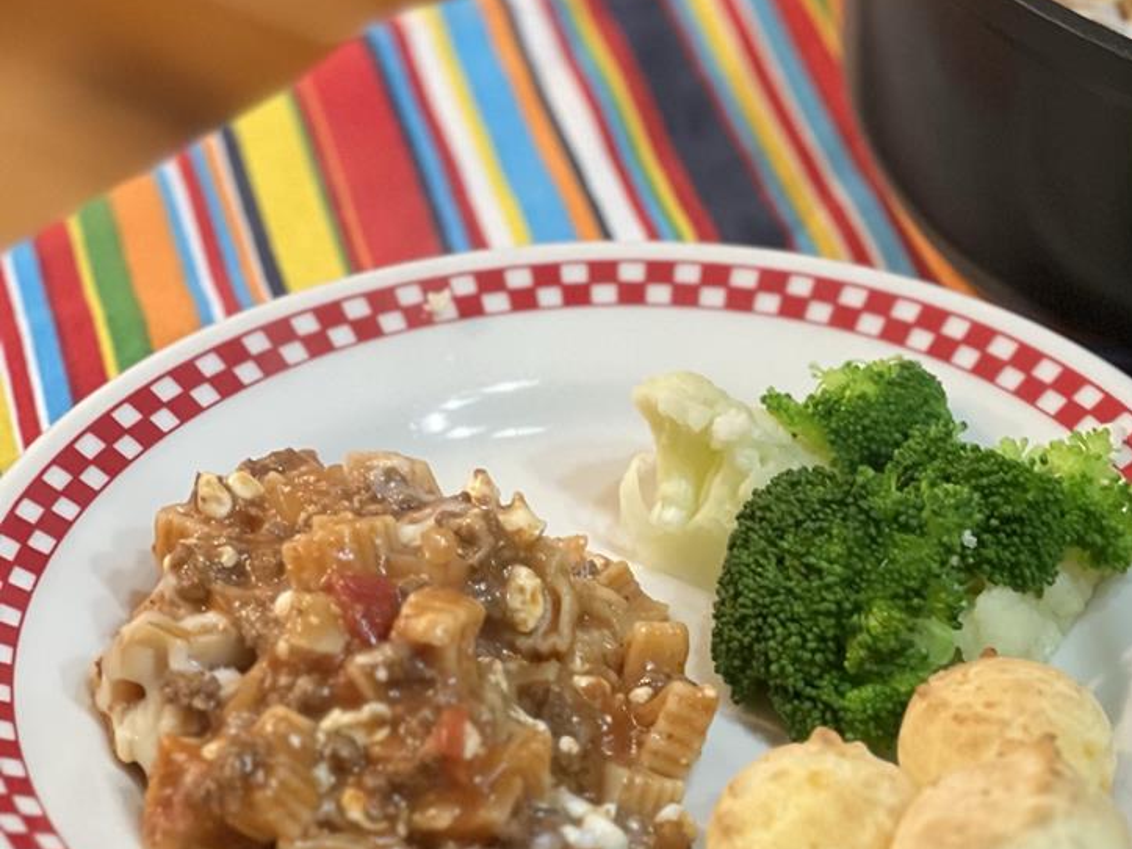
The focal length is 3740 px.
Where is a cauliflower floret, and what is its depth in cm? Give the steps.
Pixel: (699, 472)
Edge pixels: (664, 572), (725, 392)
Span in the image = √((725 - 664)² + (572 - 392)²) = 190 px
Actual span ≈ 3.8 cm
Depth = focal length · actual span / span in the image = 3740 · 3.8 / 190 = 74.8 cm
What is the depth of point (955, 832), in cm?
63.5
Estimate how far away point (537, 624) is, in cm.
69.1
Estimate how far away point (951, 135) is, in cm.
82.2
